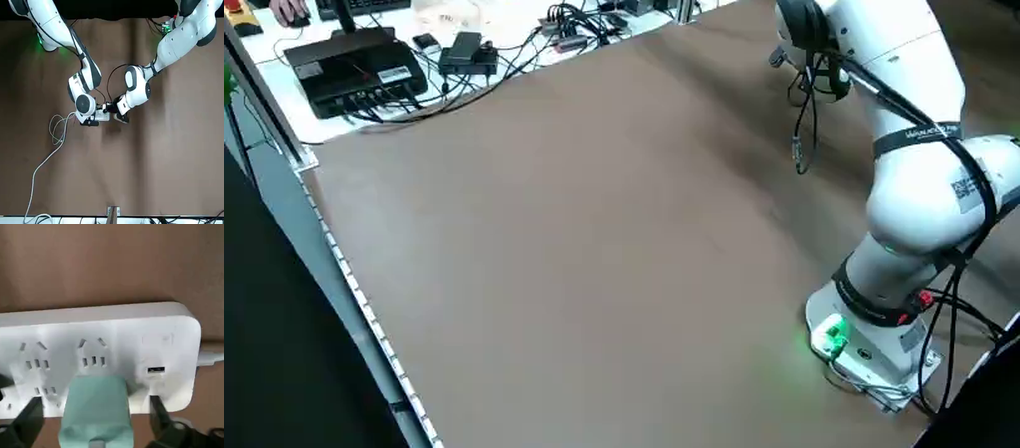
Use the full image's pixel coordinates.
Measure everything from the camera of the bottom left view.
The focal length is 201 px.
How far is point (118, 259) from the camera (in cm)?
13.7
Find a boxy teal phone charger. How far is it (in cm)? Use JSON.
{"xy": [95, 413], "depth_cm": 11.7}
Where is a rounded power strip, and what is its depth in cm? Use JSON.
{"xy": [72, 354], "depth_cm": 13.9}
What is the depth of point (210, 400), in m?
0.20
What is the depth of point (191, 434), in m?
0.09
